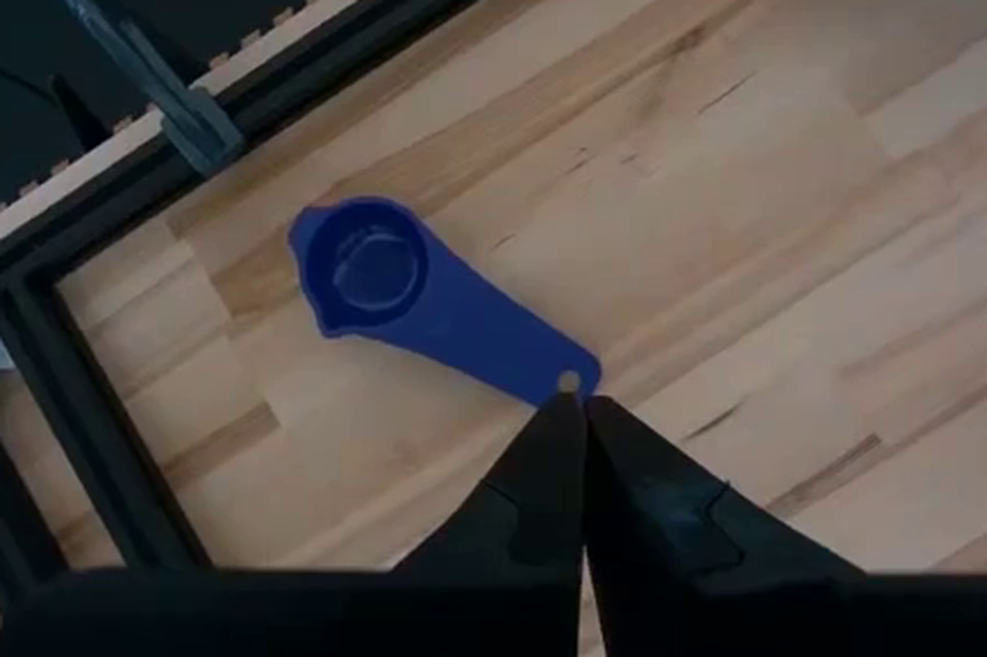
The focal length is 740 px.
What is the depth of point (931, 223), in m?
0.294
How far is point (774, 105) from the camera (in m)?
0.303
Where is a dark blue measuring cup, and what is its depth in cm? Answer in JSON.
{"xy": [396, 292], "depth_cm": 30.3}
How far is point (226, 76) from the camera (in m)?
0.312
